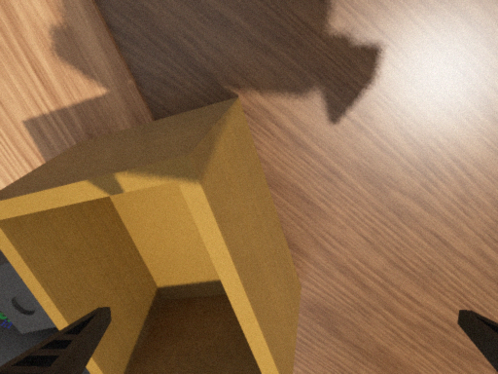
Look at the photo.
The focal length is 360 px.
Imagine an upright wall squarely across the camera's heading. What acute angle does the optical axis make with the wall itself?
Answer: Approximately 30°
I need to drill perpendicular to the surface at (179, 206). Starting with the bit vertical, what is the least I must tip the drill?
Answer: Approximately 0°
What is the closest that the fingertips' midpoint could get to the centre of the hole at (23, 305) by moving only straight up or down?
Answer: Approximately 20.9 cm
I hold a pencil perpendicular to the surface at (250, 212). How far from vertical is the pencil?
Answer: Approximately 90°
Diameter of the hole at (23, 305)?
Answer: Approximately 1.7 cm
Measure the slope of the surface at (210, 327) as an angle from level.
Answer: Approximately 90°
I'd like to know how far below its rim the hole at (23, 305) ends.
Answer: Approximately 0.3 cm
